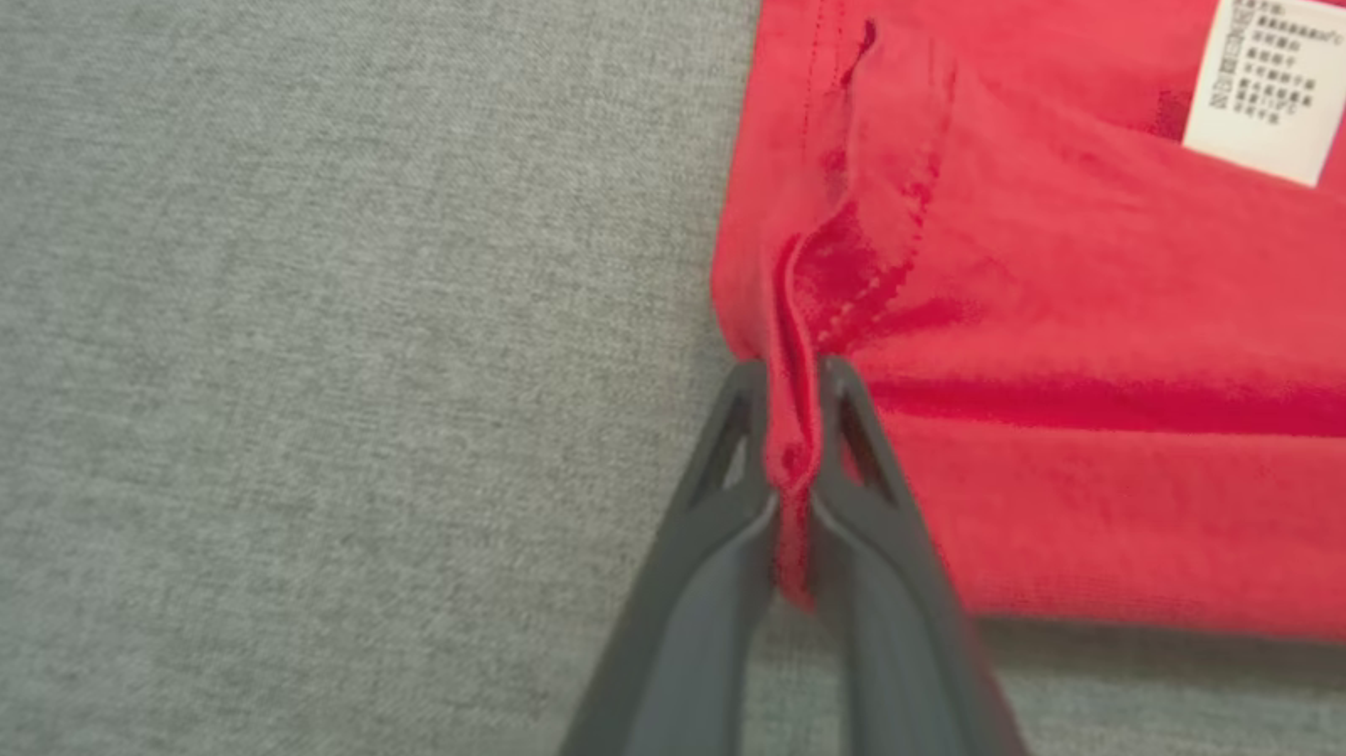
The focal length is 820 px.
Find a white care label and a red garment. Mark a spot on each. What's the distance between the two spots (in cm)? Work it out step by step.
White care label: at (1286, 42), depth ~ 14.6 cm
Red garment: at (1257, 413), depth ~ 12.1 cm
Gap across the image ~ 6.8 cm
Depth gap = 14.6 - 12.1 = 2.5 cm
Total distance = sqrt(gap across the image**2 + depth gap**2) = sqrt(6.8**2 + 2.5**2) = 7.2 cm
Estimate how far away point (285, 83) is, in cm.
15.0
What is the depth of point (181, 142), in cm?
14.0
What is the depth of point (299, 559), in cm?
11.1
